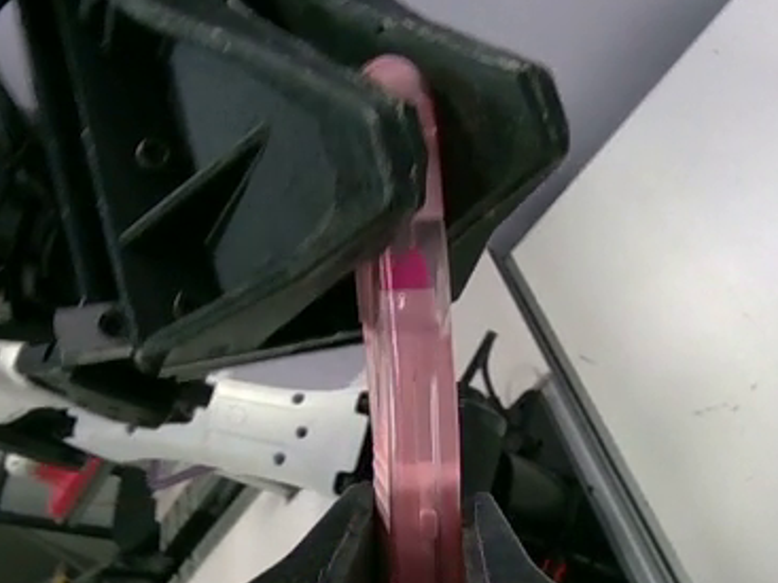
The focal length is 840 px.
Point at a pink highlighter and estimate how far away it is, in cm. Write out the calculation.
Location: (403, 285)
Edge pixels: (370, 400), (457, 395)
Size in the image = sqrt((457 - 370)^2 + (400 - 395)^2) = 87 px
Physical size ≈ 1.3 cm
Depth = focal length * physical size / size in the image = 840 * 1.3 / 87 = 12.6 cm
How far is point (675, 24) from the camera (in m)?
0.639
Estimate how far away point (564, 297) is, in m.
0.614
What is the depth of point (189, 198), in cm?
13.9
